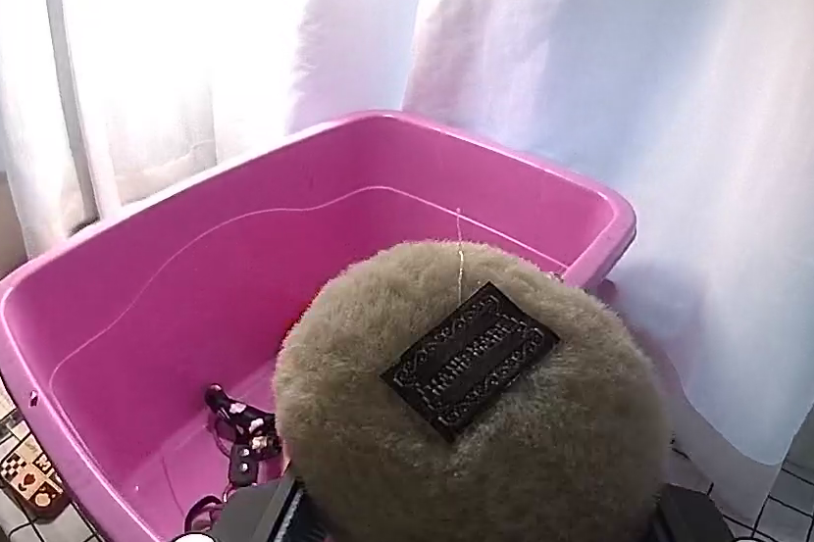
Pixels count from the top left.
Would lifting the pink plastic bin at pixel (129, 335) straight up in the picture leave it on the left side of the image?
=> Yes.
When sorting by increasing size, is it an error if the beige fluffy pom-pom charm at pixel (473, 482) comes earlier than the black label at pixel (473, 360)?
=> Yes.
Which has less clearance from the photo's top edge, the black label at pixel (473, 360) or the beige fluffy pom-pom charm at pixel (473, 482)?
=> The black label.
